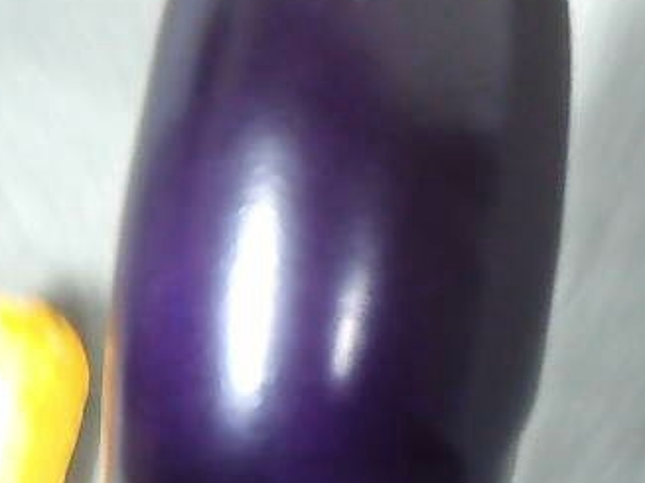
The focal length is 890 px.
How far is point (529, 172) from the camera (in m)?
0.085
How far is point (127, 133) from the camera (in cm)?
27.2
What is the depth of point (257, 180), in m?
0.078
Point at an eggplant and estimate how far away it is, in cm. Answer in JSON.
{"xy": [336, 286], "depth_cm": 7.7}
